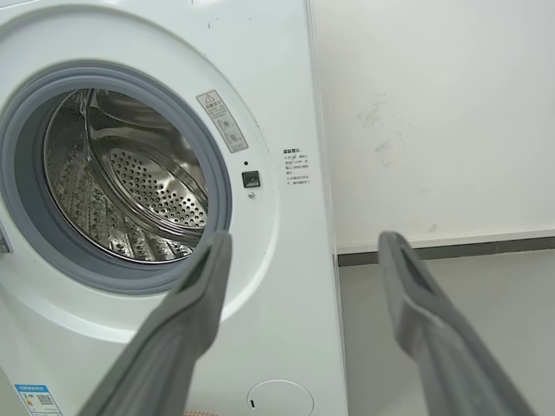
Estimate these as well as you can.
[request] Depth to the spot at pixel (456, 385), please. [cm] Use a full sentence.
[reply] Seen from the camera, the spot at pixel (456, 385) lies at a depth of 7 cm.
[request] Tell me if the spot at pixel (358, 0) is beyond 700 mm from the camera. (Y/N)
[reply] Y
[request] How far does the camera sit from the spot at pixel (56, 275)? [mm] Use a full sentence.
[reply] From the viewpoint of this photo, the spot at pixel (56, 275) is 613 mm away.
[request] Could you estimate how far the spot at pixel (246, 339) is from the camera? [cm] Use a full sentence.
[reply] The spot at pixel (246, 339) sits 59 cm from the camera.
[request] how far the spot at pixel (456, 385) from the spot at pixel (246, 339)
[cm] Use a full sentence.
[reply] A straight line from the spot at pixel (456, 385) to the spot at pixel (246, 339) would be 56 cm long.
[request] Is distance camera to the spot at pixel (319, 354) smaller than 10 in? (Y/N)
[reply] N
